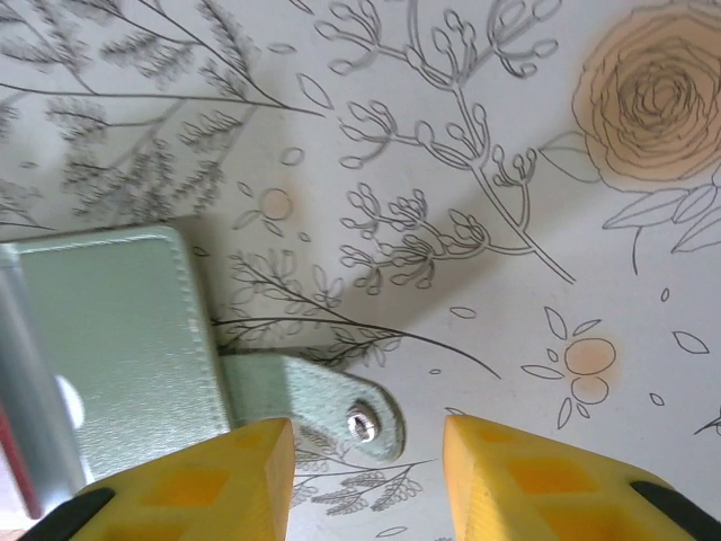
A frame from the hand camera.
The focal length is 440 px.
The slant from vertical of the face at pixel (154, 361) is 89 deg.
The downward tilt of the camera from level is 71 deg.
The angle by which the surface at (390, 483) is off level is 0 deg.
